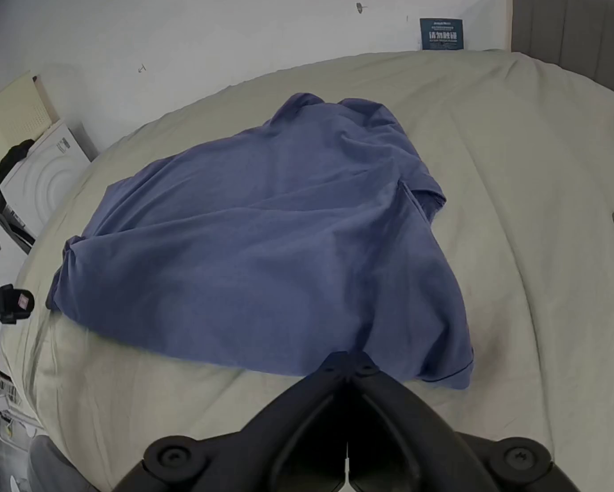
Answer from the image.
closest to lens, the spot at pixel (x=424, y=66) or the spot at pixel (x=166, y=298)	the spot at pixel (x=166, y=298)
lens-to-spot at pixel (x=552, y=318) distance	11.3 centimeters
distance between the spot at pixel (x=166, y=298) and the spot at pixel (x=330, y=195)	18.1 centimeters
